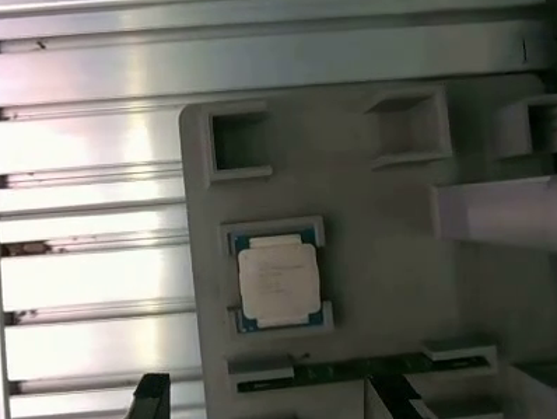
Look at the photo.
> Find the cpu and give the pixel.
column 276, row 279
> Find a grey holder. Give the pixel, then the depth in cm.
column 377, row 159, 31.3cm
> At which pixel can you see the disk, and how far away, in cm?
I can't find the disk in this picture.
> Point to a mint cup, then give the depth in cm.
This photo doesn't show any mint cup.
